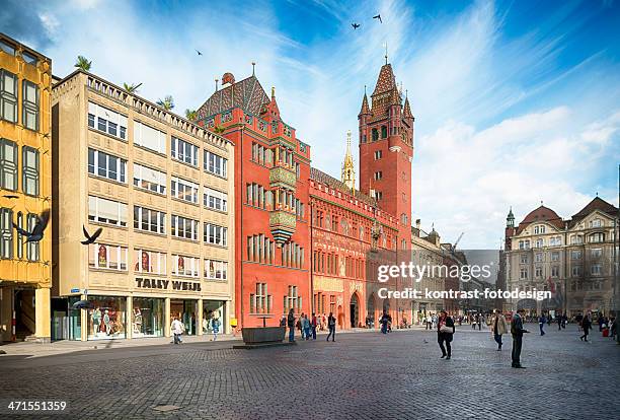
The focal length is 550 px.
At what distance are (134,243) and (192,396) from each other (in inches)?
1088

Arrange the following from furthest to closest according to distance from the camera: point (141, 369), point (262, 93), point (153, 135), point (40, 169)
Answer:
point (262, 93) > point (153, 135) > point (40, 169) > point (141, 369)

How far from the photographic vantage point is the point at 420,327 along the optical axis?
79.2 metres

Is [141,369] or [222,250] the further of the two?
[222,250]

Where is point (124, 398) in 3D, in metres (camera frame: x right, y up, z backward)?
(-4.24, -4.28, -12.48)

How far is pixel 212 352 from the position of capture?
86.4 feet

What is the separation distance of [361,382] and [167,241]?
2929 centimetres

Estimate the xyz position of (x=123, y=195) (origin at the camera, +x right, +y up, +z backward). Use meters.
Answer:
(-13.03, 1.02, -38.19)

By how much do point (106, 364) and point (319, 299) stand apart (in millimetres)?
42345

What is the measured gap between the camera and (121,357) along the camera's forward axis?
23.6m

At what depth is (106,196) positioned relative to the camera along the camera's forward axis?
121 ft

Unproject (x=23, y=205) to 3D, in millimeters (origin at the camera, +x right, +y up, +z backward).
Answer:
(-17524, 279, -33531)

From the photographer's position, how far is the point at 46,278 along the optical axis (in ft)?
112

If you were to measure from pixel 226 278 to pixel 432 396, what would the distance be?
120 feet

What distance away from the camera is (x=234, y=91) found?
193 ft

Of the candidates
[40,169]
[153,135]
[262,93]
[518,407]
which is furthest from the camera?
[262,93]

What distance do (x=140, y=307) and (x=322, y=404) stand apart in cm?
3065

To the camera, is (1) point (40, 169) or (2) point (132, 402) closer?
(2) point (132, 402)

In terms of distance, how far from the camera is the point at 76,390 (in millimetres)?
13766

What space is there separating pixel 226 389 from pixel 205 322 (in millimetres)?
33247

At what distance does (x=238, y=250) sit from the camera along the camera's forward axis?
48.8 meters

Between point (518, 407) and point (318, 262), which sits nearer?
point (518, 407)

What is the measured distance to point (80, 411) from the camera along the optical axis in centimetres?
1091
